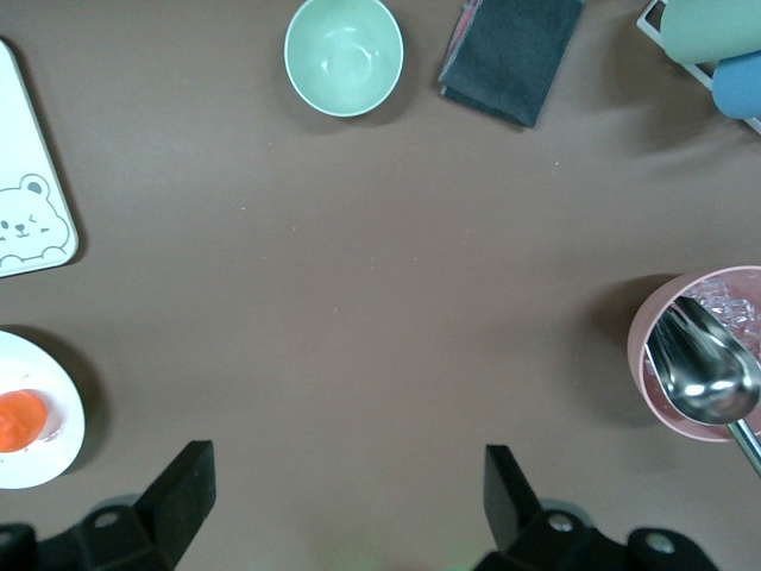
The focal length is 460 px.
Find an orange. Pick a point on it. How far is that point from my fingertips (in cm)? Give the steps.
Where the fingertips would meet: at (353, 455), depth ≈ 16.4 cm
Orange: at (21, 411), depth ≈ 57.5 cm
Forward = object depth − fingertip depth = 57.5 − 16.4 = 41.1 cm
Right of the fingertips ≈ -44.6 cm
Down from the fingertips ≈ 9.6 cm
Total distance = √(forward² + right² + down²) = √(41.1² + (-44.6)² + 9.6²) = 61.4 cm
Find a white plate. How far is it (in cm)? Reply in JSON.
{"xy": [27, 368], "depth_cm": 60.1}
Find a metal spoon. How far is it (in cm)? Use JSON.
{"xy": [709, 375], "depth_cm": 50.6}
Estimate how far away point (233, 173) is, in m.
0.543
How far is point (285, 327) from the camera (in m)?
0.586
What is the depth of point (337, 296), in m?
0.575
